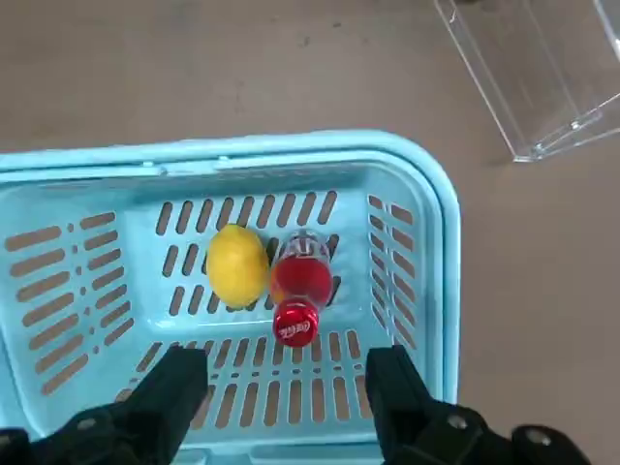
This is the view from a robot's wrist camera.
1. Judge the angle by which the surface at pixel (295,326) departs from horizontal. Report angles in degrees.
10°
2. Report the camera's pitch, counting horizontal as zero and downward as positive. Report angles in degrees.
78°
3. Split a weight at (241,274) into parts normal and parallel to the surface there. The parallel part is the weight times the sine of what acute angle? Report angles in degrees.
14°
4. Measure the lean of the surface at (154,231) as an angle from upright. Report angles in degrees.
85°
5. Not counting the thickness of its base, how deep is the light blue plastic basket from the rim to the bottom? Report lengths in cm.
18 cm
